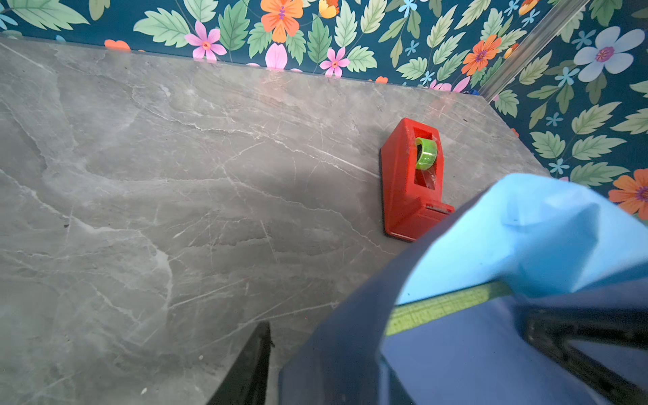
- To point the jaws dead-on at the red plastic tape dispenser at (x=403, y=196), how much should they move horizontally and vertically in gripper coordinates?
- right: 11.6 cm and down: 2.8 cm
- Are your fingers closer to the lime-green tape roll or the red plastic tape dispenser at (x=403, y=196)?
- the red plastic tape dispenser
